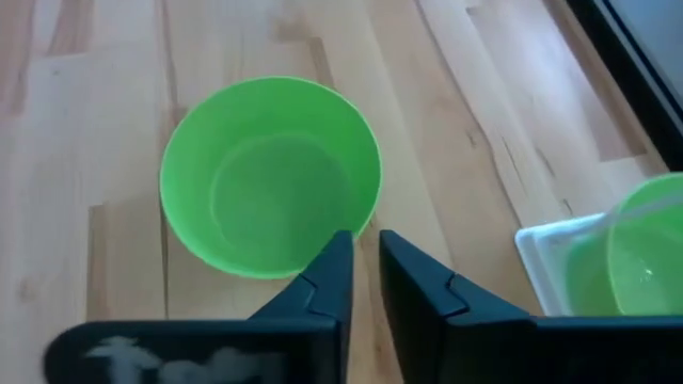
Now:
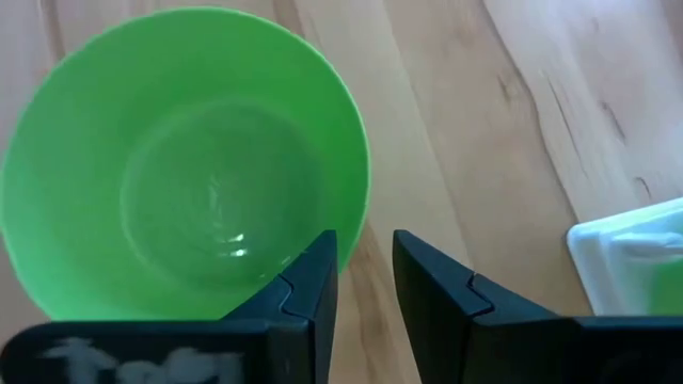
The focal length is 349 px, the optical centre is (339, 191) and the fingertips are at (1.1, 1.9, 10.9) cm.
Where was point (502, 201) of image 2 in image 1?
[468, 210]
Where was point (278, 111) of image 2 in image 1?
[320, 140]
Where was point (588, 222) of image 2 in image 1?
[529, 228]
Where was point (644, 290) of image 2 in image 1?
[567, 275]
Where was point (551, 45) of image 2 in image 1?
[502, 110]
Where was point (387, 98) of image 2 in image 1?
[392, 138]
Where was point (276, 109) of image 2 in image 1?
[319, 139]
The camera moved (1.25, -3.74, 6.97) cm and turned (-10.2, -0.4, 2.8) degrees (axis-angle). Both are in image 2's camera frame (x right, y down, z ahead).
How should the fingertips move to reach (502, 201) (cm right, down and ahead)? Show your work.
Match in image 1: (468, 210)
Lens distortion: small
Without the rotation = (468, 210) rotated by (10.2, 0.4, -2.8) degrees = (471, 141)
Parallax in y = 141 − 201 = -60 px
Pixels from centre = 141 − 191 = -50 px
Depth = (focal length × move down − pixels from centre × move ahead) / parallax = (349 × (-3.74) − (-50) × 6.97) / (-60) = (-1305.26 − (-348.5)) / (-60) = -956.76 / (-60) = 15.9 cm
Right of the camera = (x − centre x) × depth / focal length = (502 − 339) × 15.9 / 349 = 7.4 cm
Down from the camera = (y − centre y) × depth / focal length = (201 − 191) × 15.9 / 349 = 0.5 cm
Offset = (right, down, depth) − fingertips = (7.4, 0.5, 15.9) − (1.1, 1.9, 10.9) = (6.3, -1.4, 5.0) cm
Would the fingertips close on that exact spot? no
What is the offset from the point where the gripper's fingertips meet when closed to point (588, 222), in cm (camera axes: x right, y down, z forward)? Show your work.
Match in image 1: (529, 228)
Lens distortion: small
Without the rotation = (529, 228) rotated by (10.2, 0.4, -2.8) degrees = (532, 156)
Parallax in y = 156 − 222 = -66 px
Pixels from centre = 156 − 191 = -35 px
Depth = (focal length × move down − pixels from centre × move ahead) / parallax = (349 × (-3.74) − (-35) × 6.97) / (-66) = (-1305.26 − (-243.95)) / (-66) = -1061.31 / (-66) = 16.1 cm
Right of the camera ≈ 11.6 cm
Down from the camera ≈ 1.5 cm
Offset = (right, down, depth) − fingertips = (11.6, 1.5, 16.1) − (1.1, 1.9, 10.9) = (10.5, -0.4, 5.2) cm
Would the fingertips close on that exact spot? no
